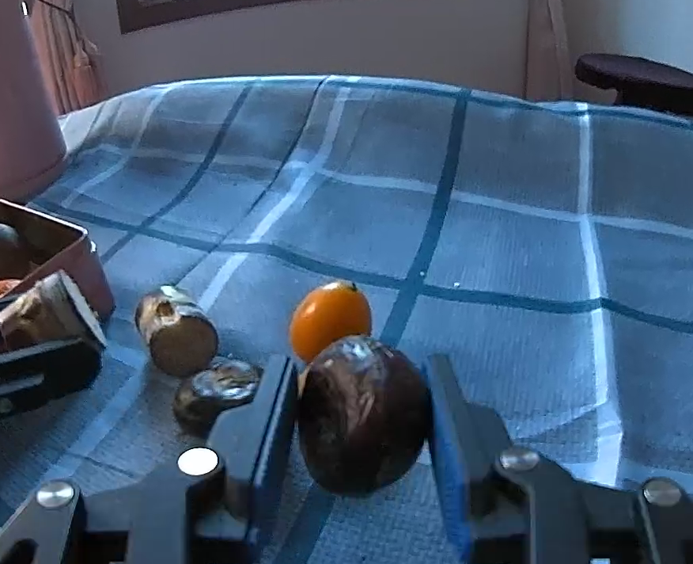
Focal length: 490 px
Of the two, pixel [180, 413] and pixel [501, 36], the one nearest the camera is pixel [180, 413].
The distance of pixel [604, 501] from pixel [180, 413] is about six inches.
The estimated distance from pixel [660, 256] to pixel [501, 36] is eighty-three inches.
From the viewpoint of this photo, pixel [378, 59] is sixty-two inches away.
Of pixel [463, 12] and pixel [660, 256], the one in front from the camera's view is pixel [660, 256].
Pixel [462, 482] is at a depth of three inches.
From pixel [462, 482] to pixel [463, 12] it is eighty-two inches.
